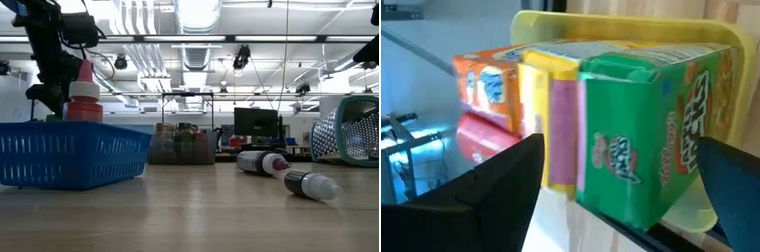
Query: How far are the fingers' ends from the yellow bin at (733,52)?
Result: 108 mm.
